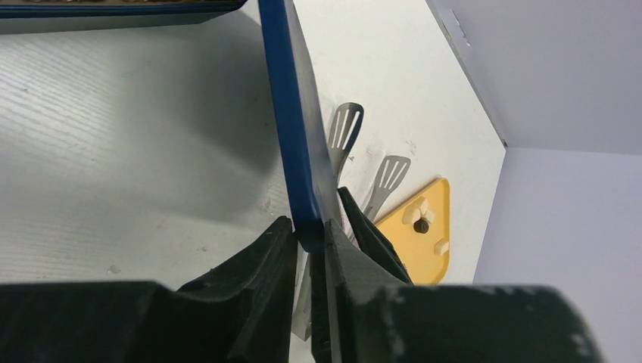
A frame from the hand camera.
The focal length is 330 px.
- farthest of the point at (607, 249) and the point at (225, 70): The point at (607, 249).
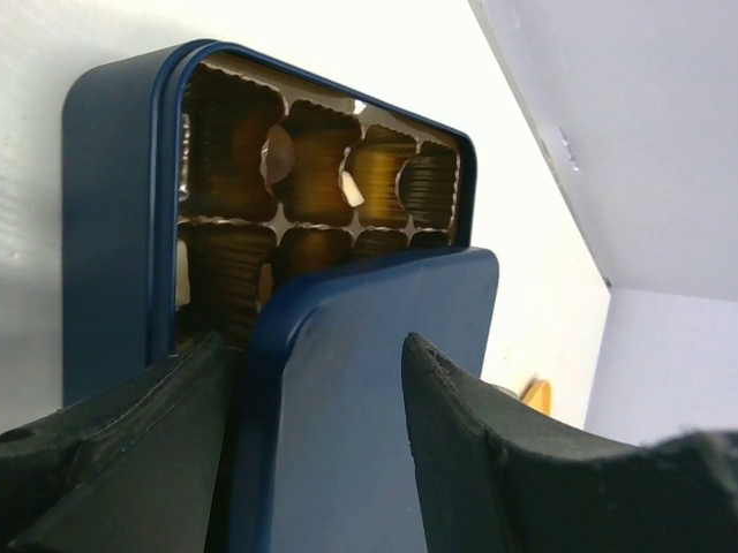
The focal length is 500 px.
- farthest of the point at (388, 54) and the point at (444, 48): The point at (444, 48).
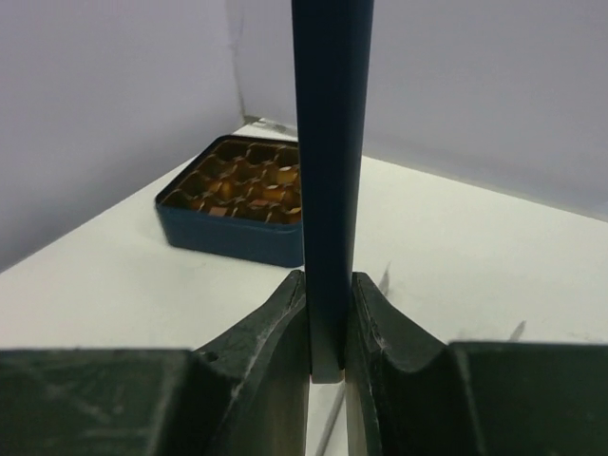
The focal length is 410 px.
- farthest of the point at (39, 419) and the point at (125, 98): The point at (125, 98).
